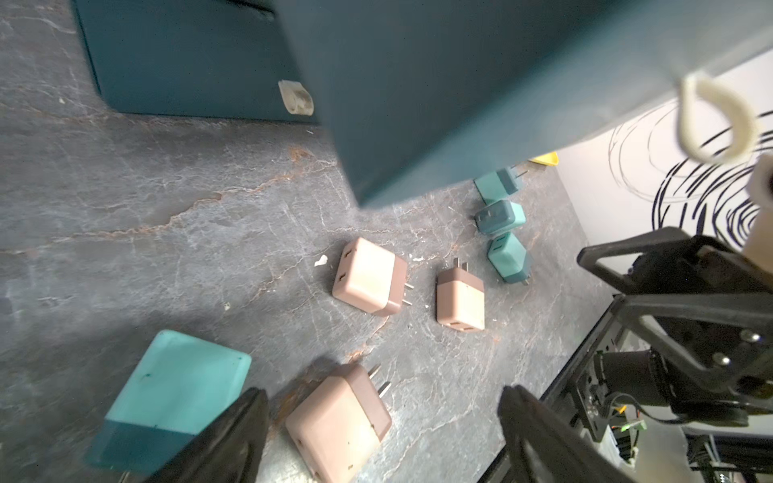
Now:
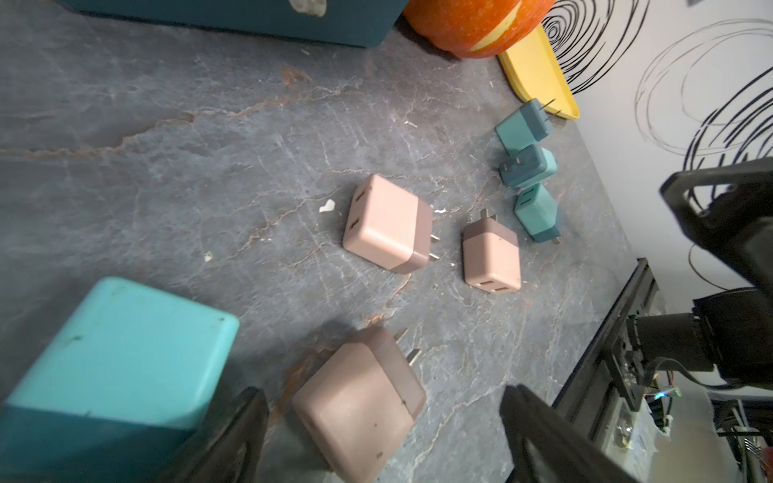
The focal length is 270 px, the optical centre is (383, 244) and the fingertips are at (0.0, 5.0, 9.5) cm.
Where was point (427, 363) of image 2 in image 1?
[398, 393]
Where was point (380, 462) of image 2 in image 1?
[350, 473]
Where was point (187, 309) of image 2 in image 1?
[216, 351]
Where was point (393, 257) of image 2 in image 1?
[371, 305]
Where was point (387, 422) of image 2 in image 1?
[358, 441]
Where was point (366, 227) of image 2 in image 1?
[350, 283]
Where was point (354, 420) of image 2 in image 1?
[332, 438]
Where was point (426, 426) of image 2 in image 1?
[395, 447]
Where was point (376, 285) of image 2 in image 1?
[358, 326]
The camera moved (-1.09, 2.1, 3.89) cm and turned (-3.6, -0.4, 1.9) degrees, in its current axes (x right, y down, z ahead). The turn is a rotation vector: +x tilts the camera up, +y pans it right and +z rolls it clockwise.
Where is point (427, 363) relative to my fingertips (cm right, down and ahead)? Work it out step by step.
Match in image 1: (398, 393)
Lens distortion: small
Corrected for the turn = (398, 393) rotated by (3.6, 0.4, -1.9) degrees = (404, 371)
Parallax in x = 404 - 427 = -23 px
Pixels from centre = 404 - 383 = 21 px
Depth = (focal length · move right - pixels from centre · move ahead) / parallax = (270 · (-1.09) - 21 · 3.89) / (-23) = (-294.3 - 81.69) / (-23) = -375.99 / (-23) = 16.3 cm
Right of the camera ≈ 2.6 cm
Down from the camera ≈ 6.7 cm
From the fingertips = (right, down, depth) - fingertips = (2.6, 6.7, 16.3) - (0.0, 5.0, 9.5) = (2.6, 1.7, 6.8) cm
Between the fingers? no
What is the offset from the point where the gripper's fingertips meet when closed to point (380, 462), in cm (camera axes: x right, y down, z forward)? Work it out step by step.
Match in image 1: (350, 473)
Lens distortion: small
Corrected for the turn = (350, 473) rotated by (3.6, 0.4, -1.9) degrees = (360, 446)
Parallax in x = 360 - 380 = -20 px
Pixels from centre = 360 - 383 = -23 px
Depth = (focal length · move right - pixels from centre · move ahead) / parallax = (270 · (-1.09) - (-23) · 3.89) / (-20) = (-294.3 - (-89.47)) / (-20) = -204.83 / (-20) = 10.2 cm
Right of the camera ≈ -0.1 cm
Down from the camera ≈ 7.7 cm
From the fingertips = (right, down, depth) - fingertips = (-0.1, 7.7, 10.2) - (0.0, 5.0, 9.5) = (-0.1, 2.7, 0.7) cm
Between the fingers? no
